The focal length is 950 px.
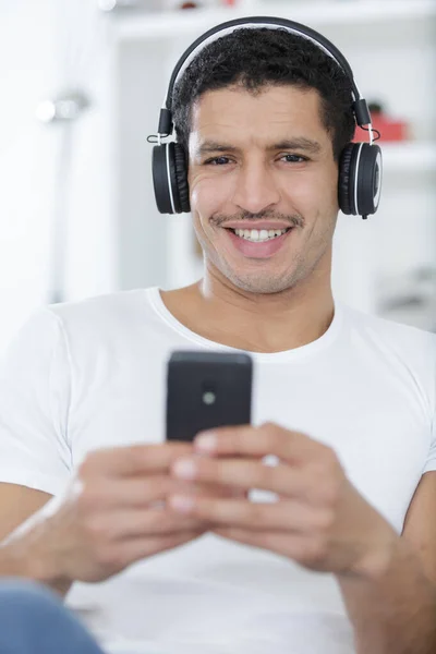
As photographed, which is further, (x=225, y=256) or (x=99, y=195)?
(x=99, y=195)

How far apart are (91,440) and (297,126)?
1.45 feet

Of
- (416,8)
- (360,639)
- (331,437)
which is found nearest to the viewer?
(360,639)

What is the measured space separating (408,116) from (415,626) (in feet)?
5.37

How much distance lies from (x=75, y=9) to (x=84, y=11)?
0.03 m

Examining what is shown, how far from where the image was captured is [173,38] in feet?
7.85

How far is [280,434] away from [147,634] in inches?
15.6

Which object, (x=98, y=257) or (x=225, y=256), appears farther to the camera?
(x=98, y=257)

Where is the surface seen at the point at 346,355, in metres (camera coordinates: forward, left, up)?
(1.17, -0.16, -0.04)

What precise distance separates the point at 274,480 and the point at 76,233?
1.83 metres

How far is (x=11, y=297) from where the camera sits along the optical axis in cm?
251

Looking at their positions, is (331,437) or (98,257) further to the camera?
(98,257)

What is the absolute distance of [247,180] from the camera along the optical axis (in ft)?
3.69

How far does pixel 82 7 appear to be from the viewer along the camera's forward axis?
2.48 m

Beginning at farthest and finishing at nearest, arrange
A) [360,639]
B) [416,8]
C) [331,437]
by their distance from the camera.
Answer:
[416,8], [331,437], [360,639]

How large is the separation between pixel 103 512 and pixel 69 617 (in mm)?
166

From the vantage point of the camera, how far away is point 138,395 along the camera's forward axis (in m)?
1.10

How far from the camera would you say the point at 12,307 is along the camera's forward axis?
251cm

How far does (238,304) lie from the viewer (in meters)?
1.24

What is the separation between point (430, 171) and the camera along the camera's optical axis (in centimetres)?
230

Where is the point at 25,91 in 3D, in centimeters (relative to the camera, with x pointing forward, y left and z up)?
(247, 50, 61)

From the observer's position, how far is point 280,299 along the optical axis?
1.24m

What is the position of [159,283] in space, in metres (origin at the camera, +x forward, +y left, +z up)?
(2.49, 0.15, 0.11)
